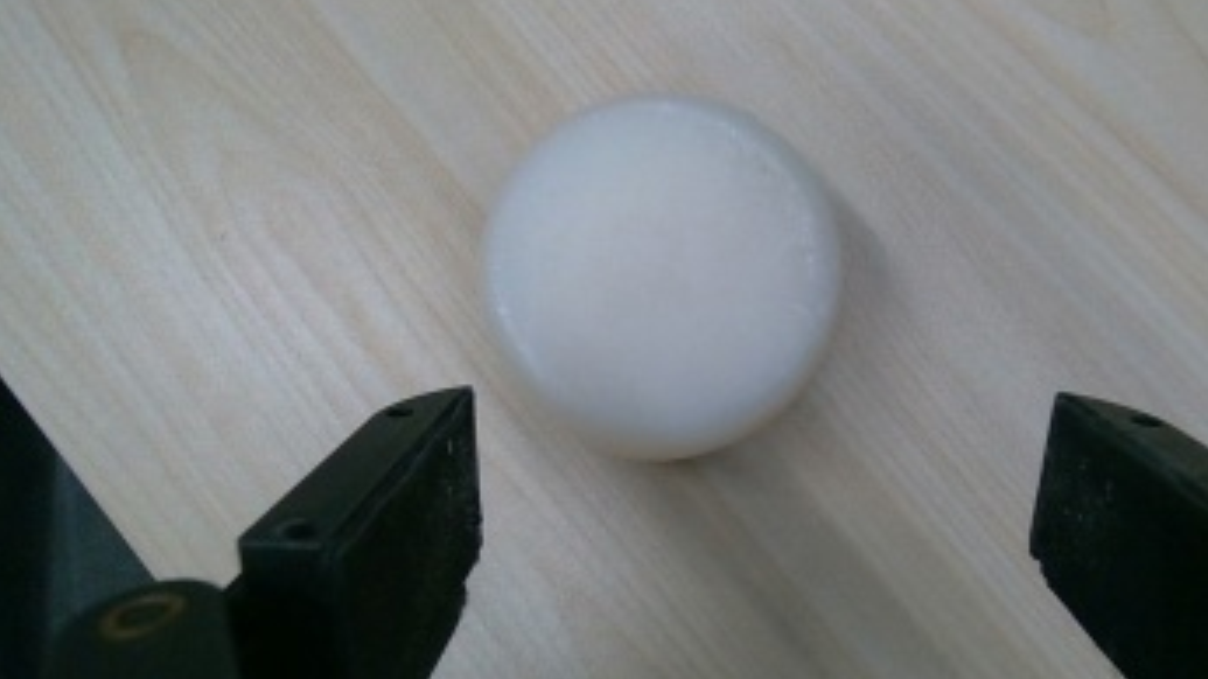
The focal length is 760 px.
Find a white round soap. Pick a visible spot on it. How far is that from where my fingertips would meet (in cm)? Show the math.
Where the fingertips would meet: at (741, 418), depth ≈ 11.2 cm
White round soap: at (663, 260), depth ≈ 13.0 cm
Forward = object depth - fingertip depth = 13.0 - 11.2 = 1.8 cm
Right of the fingertips ≈ -1.2 cm
Down from the fingertips ≈ -2.6 cm
Total distance = sqrt(forward^2 + right^2 + down^2) = sqrt(1.8^2 + (-1.2)^2 + (-2.6)^2) = 3.4 cm
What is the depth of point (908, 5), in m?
0.168
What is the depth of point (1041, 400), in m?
0.162
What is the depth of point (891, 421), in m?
0.163
